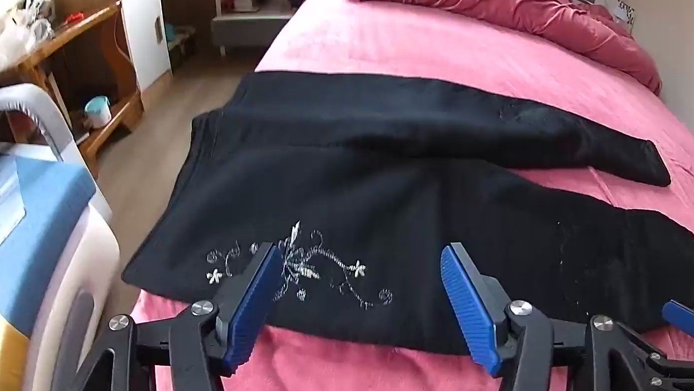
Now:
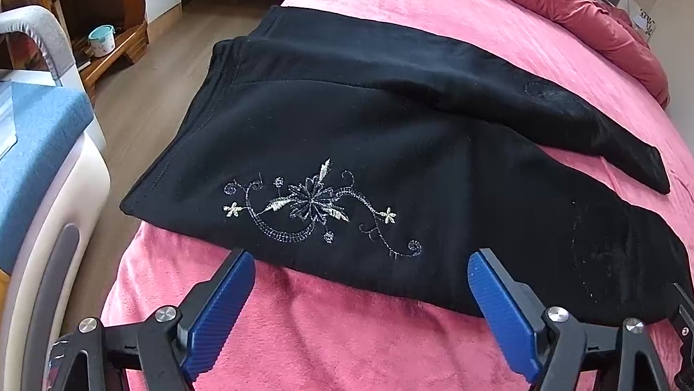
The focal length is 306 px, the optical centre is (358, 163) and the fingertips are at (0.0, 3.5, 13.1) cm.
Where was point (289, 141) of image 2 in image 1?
[262, 208]
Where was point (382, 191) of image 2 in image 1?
[351, 246]
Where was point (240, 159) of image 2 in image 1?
[219, 228]
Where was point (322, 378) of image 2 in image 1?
out of view
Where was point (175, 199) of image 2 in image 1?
[167, 268]
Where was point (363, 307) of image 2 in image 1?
[340, 356]
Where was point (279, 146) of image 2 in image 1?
[254, 213]
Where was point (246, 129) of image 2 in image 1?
[224, 200]
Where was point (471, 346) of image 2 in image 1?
[451, 384]
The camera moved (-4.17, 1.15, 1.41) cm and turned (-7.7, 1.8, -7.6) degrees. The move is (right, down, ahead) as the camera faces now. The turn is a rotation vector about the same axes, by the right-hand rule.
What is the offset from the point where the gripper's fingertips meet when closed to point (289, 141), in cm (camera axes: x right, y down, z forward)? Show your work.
Same point in image 1: (262, 208)
Lens distortion: too large to triangulate
Depth by eye ≈ 26.1 cm
Right of the camera = (x − centre x) × depth ÷ focal length = (289 − 358) × 26.1 ÷ 306 = -5.9 cm
Down from the camera = (y − centre y) × depth ÷ focal length = (141 − 163) × 26.1 ÷ 306 = -1.9 cm
From the fingertips = (right, down, depth) − fingertips = (-5.9, -1.9, 26.1) − (0.0, 3.5, 13.1) = (-5.9, -5.4, 13.0) cm
Would the fingertips close on that exact spot? no
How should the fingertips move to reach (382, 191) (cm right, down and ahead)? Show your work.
Same point in image 1: (351, 246)
Lens distortion: small
Corrected for the turn = (351, 246) rotated by (7.7, -1.8, 7.6) degrees = (334, 201)
Shift in x = 334 − 382 = -48 px
Pixels from centre = 334 − 358 = -24 px
Depth = (focal length × move right − pixels from centre × move ahead) ÷ shift = (306 × (-4.17) − (-24) × 1.41) ÷ (-48) = (-1276.02 − (-33.84)) ÷ (-48) = -1242.18 ÷ (-48) = 25.9 cm
Right of the camera = (x − centre x) × depth ÷ focal length = (382 − 358) × 25.9 ÷ 306 = 2.0 cm
Down from the camera = (y − centre y) × depth ÷ focal length = (191 − 163) × 25.9 ÷ 306 = 2.4 cm
From the fingertips = (right, down, depth) − fingertips = (2.0, 2.4, 25.9) − (0.0, 3.5, 13.1) = (2.0, -1.1, 12.8) cm
Would the fingertips close on that exact spot? no
